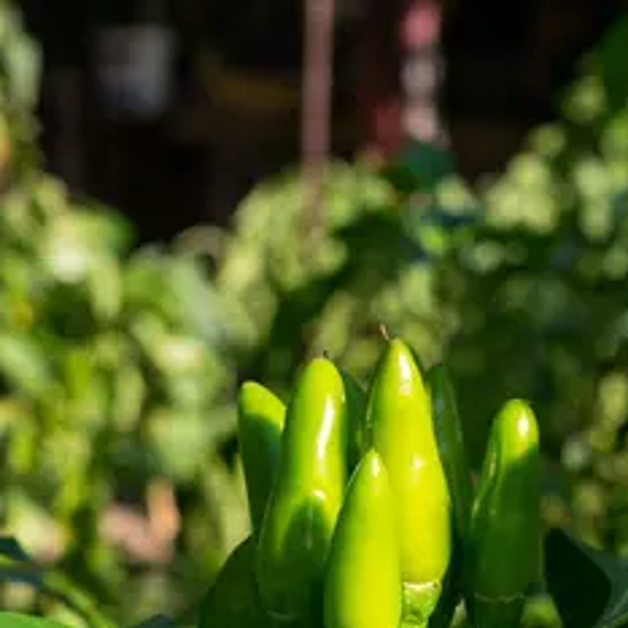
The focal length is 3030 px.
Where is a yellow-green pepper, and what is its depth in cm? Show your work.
Location: (305, 494)
Opposite edges: (281, 618), (327, 362)
Span in pixels = sqrt((327 - 281)**2 + (618 - 362)**2) = 260 px
Actual span ~ 4.8 cm
Depth = focal length * actual span / span in pixels = 3030 * 4.8 / 260 = 55.9 cm
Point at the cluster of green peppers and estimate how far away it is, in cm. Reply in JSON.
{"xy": [389, 556], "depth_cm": 54.6}
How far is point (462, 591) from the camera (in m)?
0.593
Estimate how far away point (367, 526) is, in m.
0.541
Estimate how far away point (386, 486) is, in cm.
54.3
